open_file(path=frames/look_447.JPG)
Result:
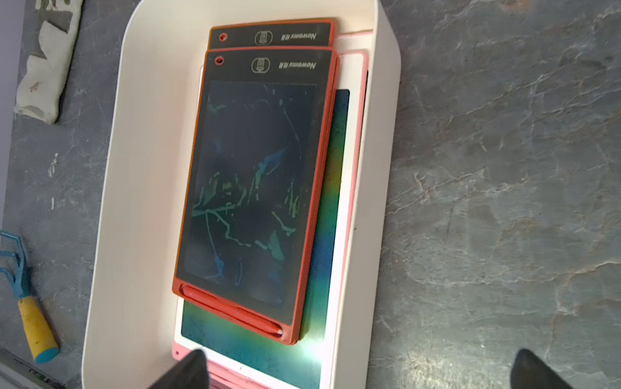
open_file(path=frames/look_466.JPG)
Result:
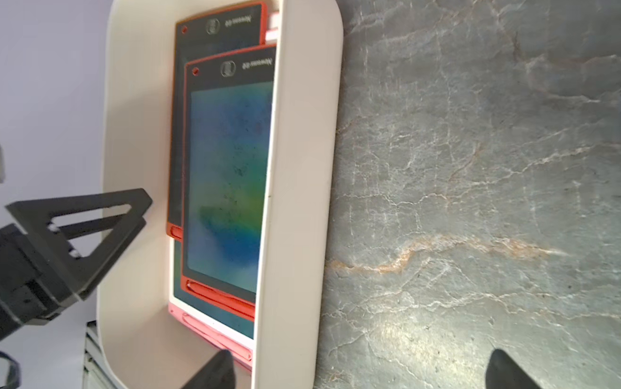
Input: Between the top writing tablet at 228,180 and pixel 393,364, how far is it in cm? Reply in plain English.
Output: The actual distance between pixel 393,364 and the top writing tablet at 228,180 is close to 20.6 cm.
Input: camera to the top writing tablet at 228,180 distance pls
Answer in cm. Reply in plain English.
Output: The top writing tablet at 228,180 is at a depth of 31.3 cm.
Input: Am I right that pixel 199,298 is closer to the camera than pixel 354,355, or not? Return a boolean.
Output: False
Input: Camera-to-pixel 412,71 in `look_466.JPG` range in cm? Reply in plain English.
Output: Pixel 412,71 in `look_466.JPG` lies at roughly 21.5 cm from the camera.
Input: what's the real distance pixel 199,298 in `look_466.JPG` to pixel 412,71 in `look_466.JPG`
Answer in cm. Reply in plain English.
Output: Taking depth into account, pixel 199,298 in `look_466.JPG` and pixel 412,71 in `look_466.JPG` are 29.3 cm apart.
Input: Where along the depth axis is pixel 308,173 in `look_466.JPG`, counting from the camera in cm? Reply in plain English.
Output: Judging by eye, pixel 308,173 in `look_466.JPG` is 22.5 cm from the camera.
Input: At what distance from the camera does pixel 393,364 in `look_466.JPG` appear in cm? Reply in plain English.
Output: The camera is separated from pixel 393,364 in `look_466.JPG` by 22.9 cm.
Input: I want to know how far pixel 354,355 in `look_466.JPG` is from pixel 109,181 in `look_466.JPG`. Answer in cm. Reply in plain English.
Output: The vector from pixel 354,355 in `look_466.JPG` to pixel 109,181 in `look_466.JPG` has a length of 28.6 cm.
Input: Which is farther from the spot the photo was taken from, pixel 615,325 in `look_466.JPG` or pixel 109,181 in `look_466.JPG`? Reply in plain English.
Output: Ranking pixel 615,325 in `look_466.JPG` and pixel 109,181 in `look_466.JPG` by depth, the farther comes out as pixel 109,181 in `look_466.JPG`.
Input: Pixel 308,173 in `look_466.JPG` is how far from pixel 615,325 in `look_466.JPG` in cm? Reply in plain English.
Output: The real-world distance between pixel 615,325 in `look_466.JPG` and pixel 308,173 in `look_466.JPG` is approximately 19.4 cm.
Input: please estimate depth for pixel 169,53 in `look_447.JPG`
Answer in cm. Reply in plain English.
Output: Judging by eye, pixel 169,53 in `look_447.JPG` is 34.3 cm from the camera.
